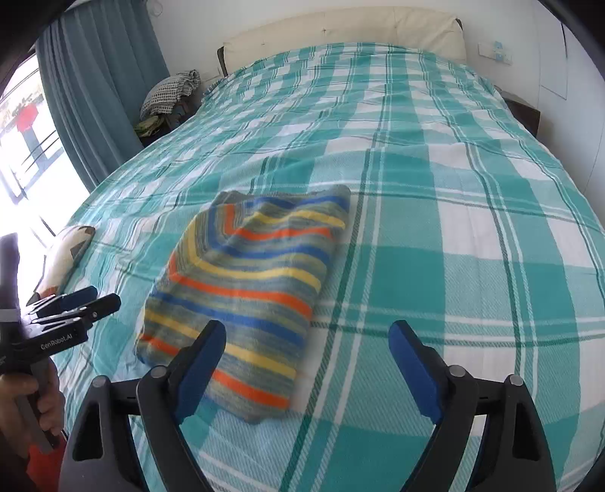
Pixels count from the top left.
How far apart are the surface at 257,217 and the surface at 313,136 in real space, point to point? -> 27.6 cm
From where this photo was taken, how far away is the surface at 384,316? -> 18.3 cm
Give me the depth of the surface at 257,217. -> 26.8 cm
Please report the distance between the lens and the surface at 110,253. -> 35.5 cm
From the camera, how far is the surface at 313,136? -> 43.8 cm
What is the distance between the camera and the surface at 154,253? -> 31.2 cm
